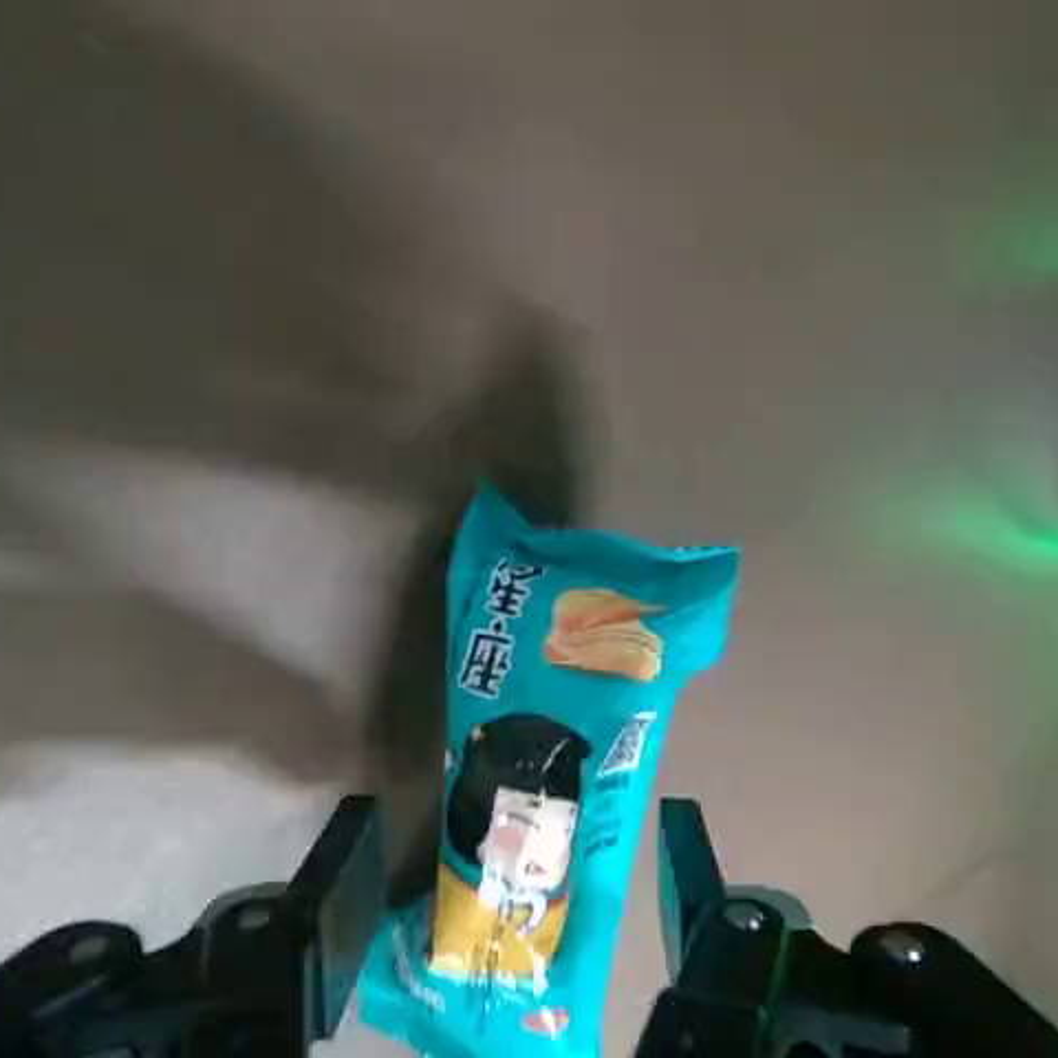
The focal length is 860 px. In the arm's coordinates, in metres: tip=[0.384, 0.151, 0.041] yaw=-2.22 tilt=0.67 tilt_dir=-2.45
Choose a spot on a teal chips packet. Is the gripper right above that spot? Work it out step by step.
Teal chips packet: pixel (580, 633)
Going straight down, the gripper lands at: (524, 831)
Error right in the picture ≈ 0.010 m
Error up in the picture ≈ 0.038 m
Picture right, in the arm's axes = (cos(yaw), sin(yaw)) = (cos(-2.22), sin(-2.22)) = (-0.605, -0.797)
Picture up, in the arm's axes = (-sin(yaw), cos(yaw)) = (0.797, -0.605)
Move = error right · picture right + error up · picture up = 0.010 · (-0.605, -0.797) + 0.038 · (0.797, -0.605) = (0.024, -0.031) m
Goal = tip + move = (0.384, 0.151) + (0.024, -0.031) = (0.408, 0.120) m
Distance to move = √(0.024² + (-0.031)²) = 0.039 m
Lined up (within 0.02 m)? 0.039 ≥ 0.02, so no
